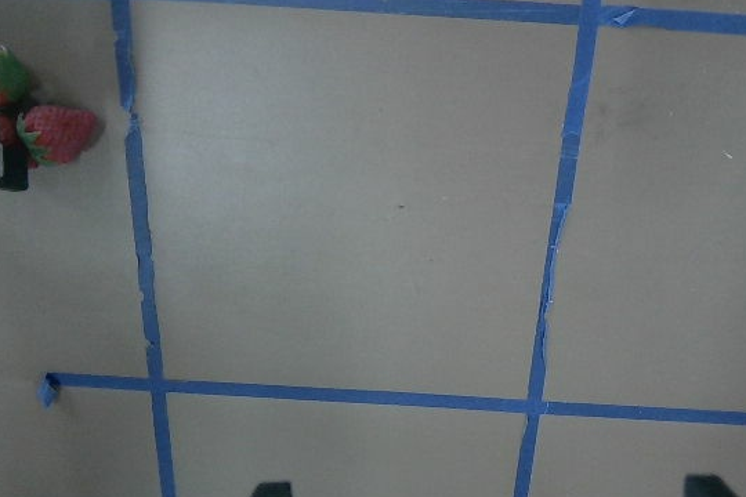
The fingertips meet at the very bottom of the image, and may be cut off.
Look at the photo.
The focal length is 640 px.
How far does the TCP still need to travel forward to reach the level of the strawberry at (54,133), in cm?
roughly 18.6 cm
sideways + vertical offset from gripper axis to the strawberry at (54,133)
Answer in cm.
21.5 cm to the left; 10.7 cm up
